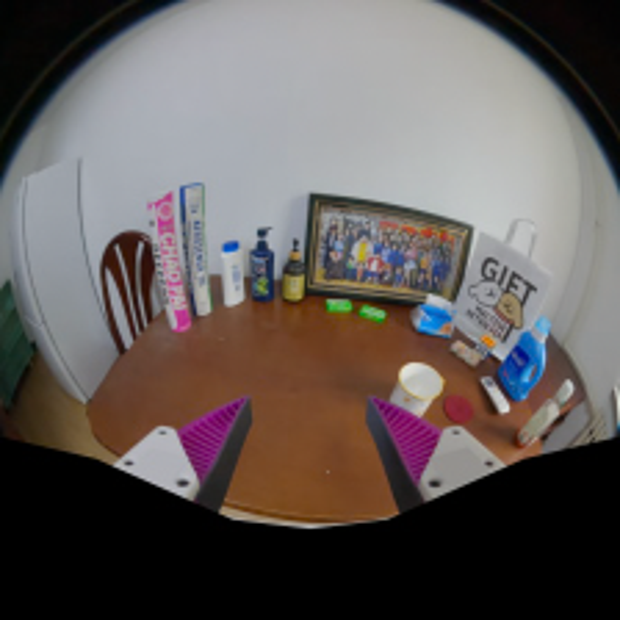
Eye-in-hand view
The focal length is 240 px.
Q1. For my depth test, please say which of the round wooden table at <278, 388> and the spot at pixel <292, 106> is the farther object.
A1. spot at pixel <292, 106>

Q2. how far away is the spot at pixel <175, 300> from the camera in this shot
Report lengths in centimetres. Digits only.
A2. 56.0

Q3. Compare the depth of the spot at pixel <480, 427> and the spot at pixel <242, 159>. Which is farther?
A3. spot at pixel <242, 159>

